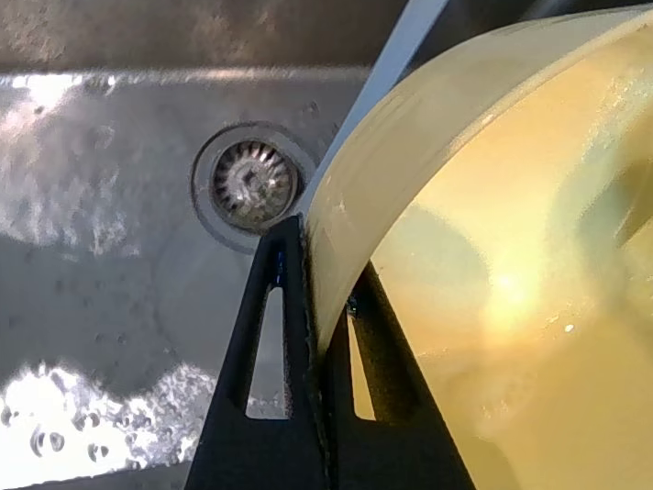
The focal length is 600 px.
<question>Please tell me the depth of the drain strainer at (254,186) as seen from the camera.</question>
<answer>The camera sees the drain strainer at (254,186) at a depth of 48.4 cm.</answer>
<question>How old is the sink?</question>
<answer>The photo can't show how old the sink is.</answer>
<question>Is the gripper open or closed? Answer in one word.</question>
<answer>Closed</answer>
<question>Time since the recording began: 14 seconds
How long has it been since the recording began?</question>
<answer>14 seconds</answer>
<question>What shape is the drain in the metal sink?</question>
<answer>Round</answer>
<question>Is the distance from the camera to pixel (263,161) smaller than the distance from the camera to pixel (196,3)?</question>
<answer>no</answer>
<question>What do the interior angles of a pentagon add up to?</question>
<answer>The interior angles of a pentagon add up to 540 degrees.</answer>
